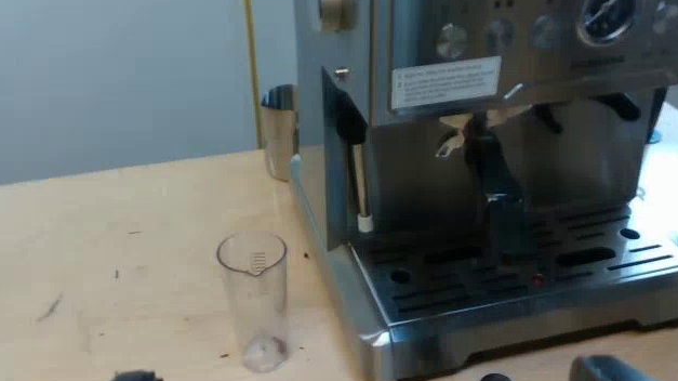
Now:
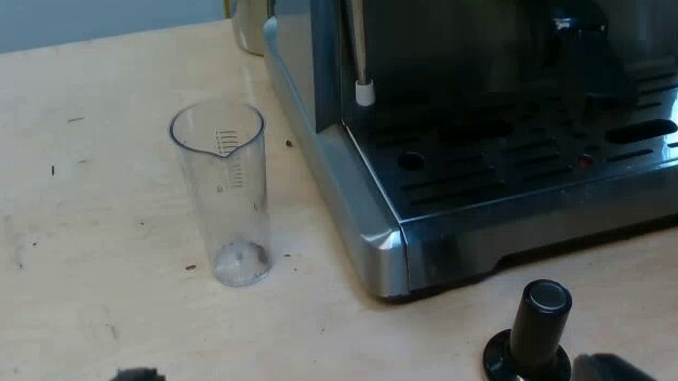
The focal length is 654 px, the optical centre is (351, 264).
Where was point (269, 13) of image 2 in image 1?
[294, 150]
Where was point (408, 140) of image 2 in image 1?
[399, 258]
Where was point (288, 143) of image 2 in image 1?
[305, 255]
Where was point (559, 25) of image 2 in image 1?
[489, 199]
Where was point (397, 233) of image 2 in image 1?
[386, 333]
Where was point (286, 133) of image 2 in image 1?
[304, 248]
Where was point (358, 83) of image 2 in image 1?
[360, 216]
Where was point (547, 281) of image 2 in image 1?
[497, 375]
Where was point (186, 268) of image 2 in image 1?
[220, 357]
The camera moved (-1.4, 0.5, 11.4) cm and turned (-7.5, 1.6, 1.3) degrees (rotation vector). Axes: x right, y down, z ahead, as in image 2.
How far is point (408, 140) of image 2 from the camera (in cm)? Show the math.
Same point in image 1: (399, 258)
Lens distortion: small
With the camera's turn undone = (399, 258) rotated by (7.5, -1.6, -1.3) degrees = (380, 171)
Shift in y = 171 - 140 = 31 px
Pixels from centre = 171 - 264 = -93 px
Depth = (focal length * move down - pixels from centre * move ahead) / shift = (654 * 0.5 - (-93) * 11.4) / 31 = (327 - (-1060.2)) / 31 = 1387.2 / 31 = 44.7 cm
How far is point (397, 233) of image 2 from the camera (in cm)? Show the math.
Same point in image 1: (386, 333)
Lens distortion: small
With the camera's turn undone = (386, 333) rotated by (7.5, -1.6, -1.3) degrees = (368, 247)
Shift in x = 368 - 397 = -29 px
Pixels from centre = 368 - 351 = 17 px
Depth = (focal length * move right - pixels from centre * move ahead) / shift = (654 * (-1.4) - 17 * 11.4) / (-29) = (-915.6 - 193.8) / (-29) = -1109.4 / (-29) = 38.3 cm
